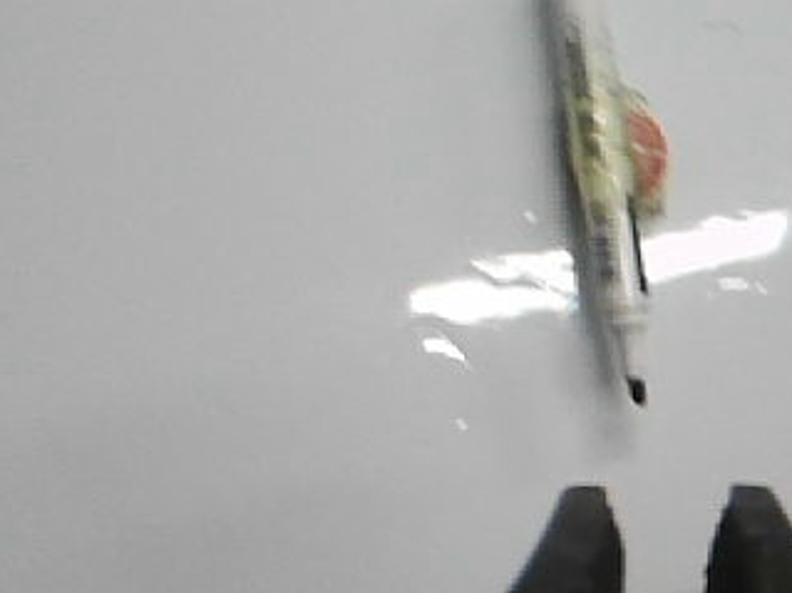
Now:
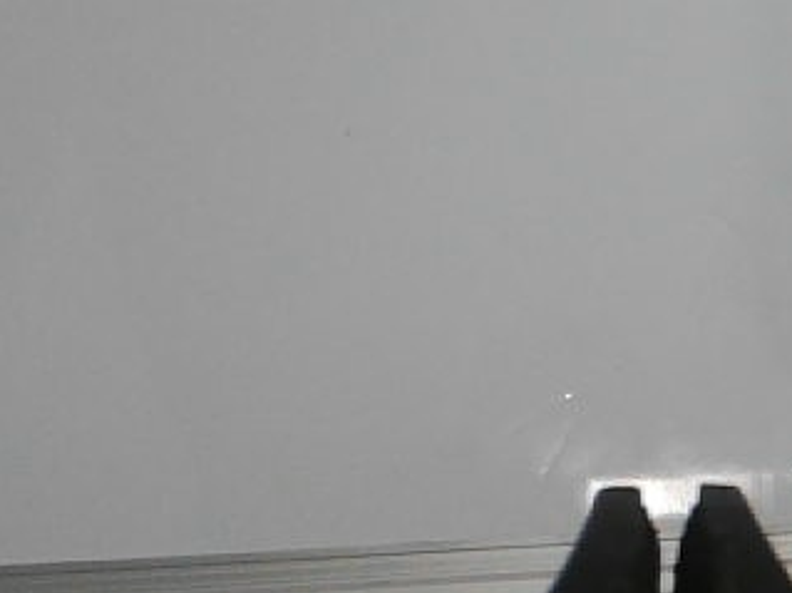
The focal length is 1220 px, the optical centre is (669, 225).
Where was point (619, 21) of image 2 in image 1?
[277, 130]
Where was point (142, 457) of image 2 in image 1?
out of view
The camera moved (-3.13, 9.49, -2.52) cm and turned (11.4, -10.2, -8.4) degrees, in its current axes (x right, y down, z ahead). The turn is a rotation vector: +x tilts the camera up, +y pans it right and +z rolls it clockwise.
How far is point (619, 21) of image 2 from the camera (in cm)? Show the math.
Match in image 1: (277, 130)
Lens distortion: small
Corrected for the turn = (277, 130) rotated by (-11.4, 10.2, 8.4) degrees = (505, 334)
Shift in y = 334 - 21 = 313 px
Pixels from centre = 334 - 225 = 109 px
Depth = (focal length * move down - pixels from centre * move ahead) / shift = (1220 * 9.49 - 109 * (-2.52)) / 313 = (11577.8 - (-274.68)) / 313 = 11852.48 / 313 = 37.9 cm
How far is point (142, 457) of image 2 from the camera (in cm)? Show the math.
Match in image 1: out of view, so can't triangulate
Estimated depth ≈ 32.8 cm
